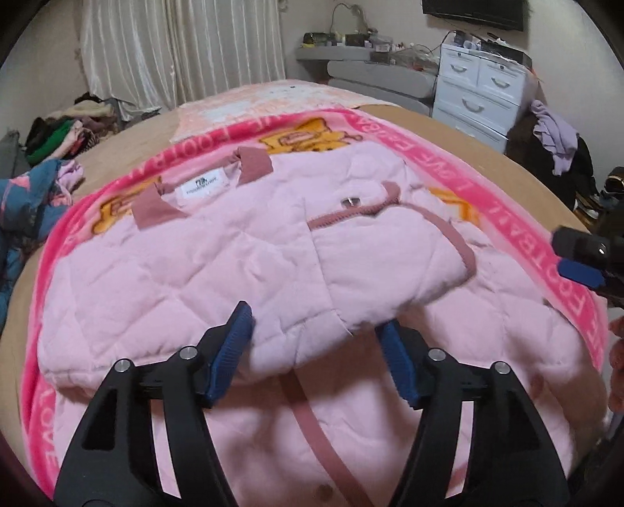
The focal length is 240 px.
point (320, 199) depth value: 22.5 cm
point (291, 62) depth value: 213.9 cm
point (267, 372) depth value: 10.7 cm
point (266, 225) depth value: 20.0 cm
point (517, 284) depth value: 17.8 cm
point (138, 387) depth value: 5.5 cm
